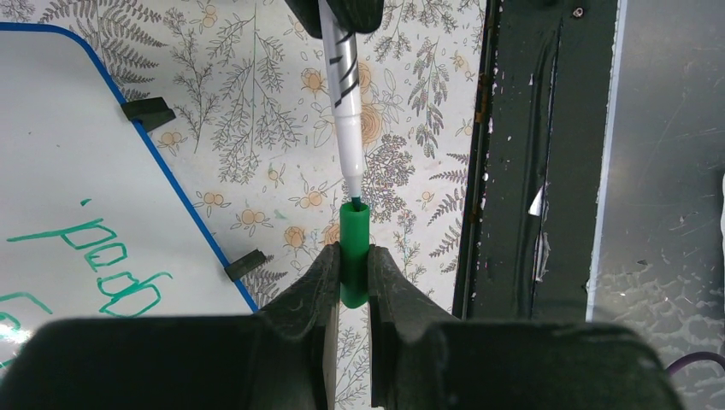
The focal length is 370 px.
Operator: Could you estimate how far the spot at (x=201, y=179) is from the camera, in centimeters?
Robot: 31.7 cm
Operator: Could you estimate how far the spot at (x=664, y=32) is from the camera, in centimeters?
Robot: 36.3 cm
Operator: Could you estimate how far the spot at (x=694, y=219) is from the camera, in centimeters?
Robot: 37.7 cm
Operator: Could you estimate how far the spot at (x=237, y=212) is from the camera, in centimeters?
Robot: 32.2 cm
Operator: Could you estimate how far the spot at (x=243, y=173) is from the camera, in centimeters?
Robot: 32.1 cm
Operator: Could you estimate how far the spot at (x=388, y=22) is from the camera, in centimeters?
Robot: 33.0 cm
